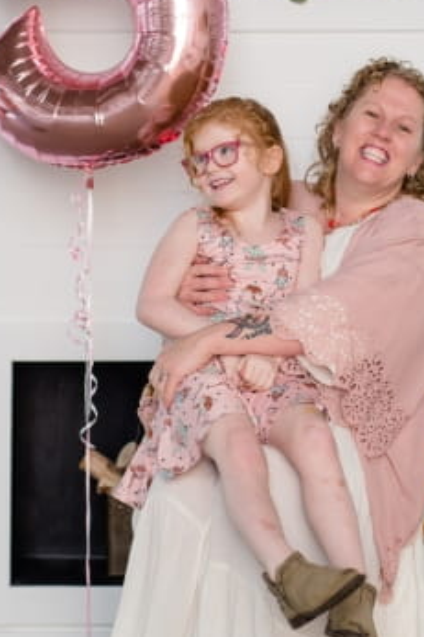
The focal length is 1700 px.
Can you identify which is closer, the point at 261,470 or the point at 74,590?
the point at 261,470

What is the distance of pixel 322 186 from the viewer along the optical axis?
139 inches

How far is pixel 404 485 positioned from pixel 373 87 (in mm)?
839

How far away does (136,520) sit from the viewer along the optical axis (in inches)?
129

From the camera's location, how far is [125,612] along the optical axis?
10.4 feet

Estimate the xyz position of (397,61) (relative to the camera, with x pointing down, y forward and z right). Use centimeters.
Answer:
(-56, 369, 40)

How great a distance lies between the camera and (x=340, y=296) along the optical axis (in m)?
3.10

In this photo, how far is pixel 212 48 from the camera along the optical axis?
3.62 m

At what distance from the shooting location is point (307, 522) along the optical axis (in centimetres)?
296

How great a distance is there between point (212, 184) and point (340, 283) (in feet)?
1.14

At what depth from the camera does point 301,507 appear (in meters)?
2.98

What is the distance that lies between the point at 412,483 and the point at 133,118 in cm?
103

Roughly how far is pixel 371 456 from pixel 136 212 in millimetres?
1118

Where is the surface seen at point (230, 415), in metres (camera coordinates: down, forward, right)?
(0.17, 2.99, 0.03)

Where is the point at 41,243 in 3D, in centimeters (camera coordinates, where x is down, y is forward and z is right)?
(-18, 397, -40)

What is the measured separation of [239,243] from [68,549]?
1057 millimetres

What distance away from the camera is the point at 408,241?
3233 millimetres

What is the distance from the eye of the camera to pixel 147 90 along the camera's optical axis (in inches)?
141

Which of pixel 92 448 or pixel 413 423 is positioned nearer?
pixel 413 423

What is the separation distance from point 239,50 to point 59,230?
592 mm

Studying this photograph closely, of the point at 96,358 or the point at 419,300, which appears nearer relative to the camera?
the point at 419,300
